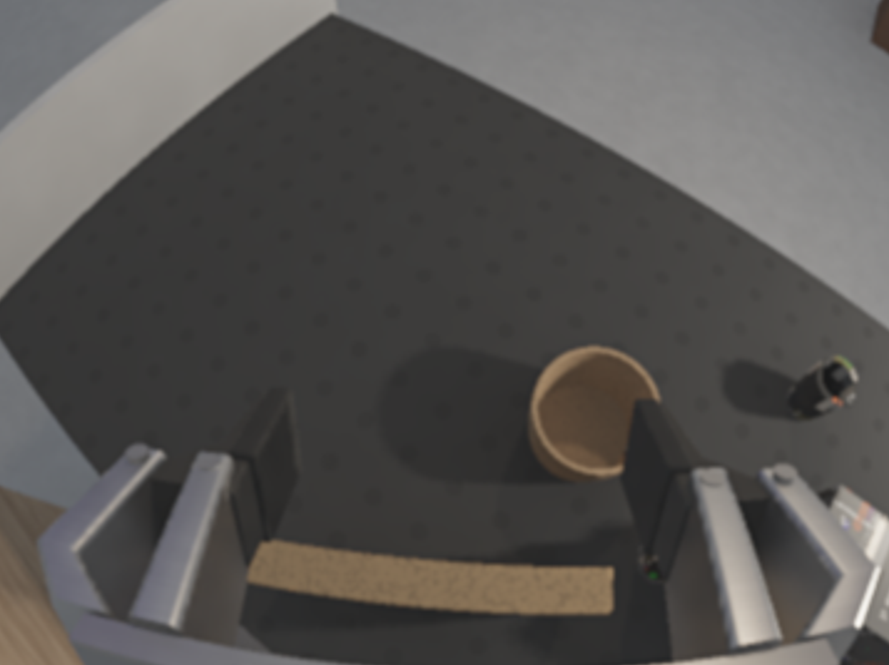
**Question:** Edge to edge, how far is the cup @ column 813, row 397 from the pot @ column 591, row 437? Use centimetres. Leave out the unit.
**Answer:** 17.3

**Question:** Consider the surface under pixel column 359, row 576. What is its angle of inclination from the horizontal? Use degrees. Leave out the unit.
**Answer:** 0

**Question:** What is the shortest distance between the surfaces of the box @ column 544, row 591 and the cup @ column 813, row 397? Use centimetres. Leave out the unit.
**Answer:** 28.6

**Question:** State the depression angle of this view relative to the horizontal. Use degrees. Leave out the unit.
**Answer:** 66

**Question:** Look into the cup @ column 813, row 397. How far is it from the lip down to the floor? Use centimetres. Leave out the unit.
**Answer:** 6.4

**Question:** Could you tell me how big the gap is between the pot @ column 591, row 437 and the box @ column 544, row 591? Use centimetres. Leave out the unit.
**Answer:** 8.0

